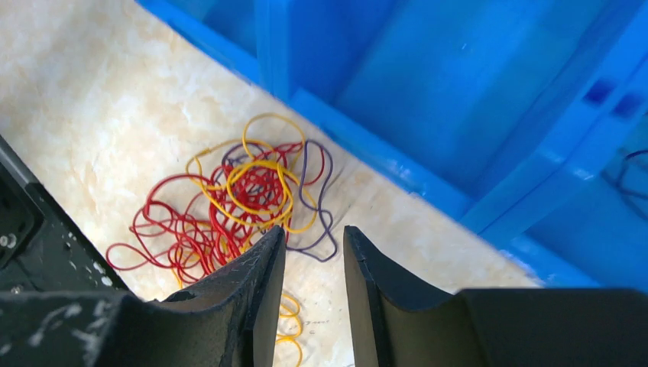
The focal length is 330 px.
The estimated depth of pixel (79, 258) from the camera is 315 mm.
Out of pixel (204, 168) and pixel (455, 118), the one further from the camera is pixel (204, 168).
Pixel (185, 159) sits 299 mm from the camera.
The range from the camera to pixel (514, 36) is 237 mm.
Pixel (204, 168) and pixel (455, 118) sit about 211 mm from each other.
